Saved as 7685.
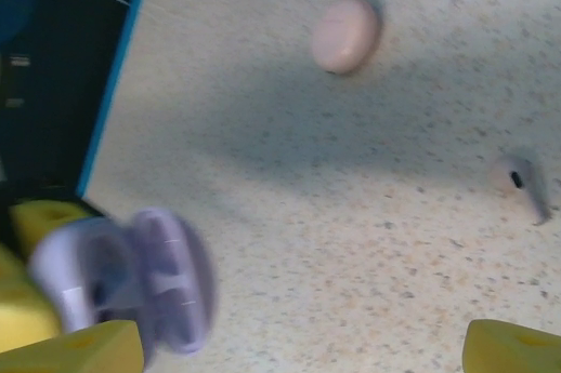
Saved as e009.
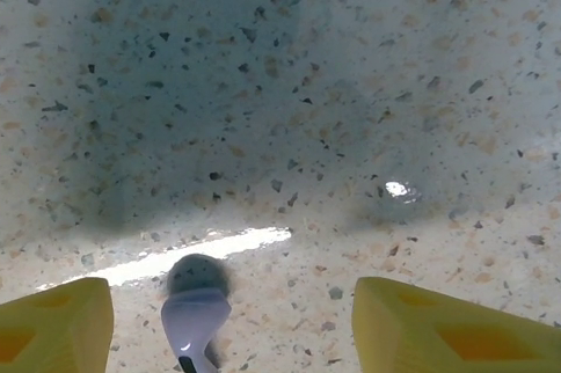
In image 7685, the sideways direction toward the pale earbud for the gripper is right.
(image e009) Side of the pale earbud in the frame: left.
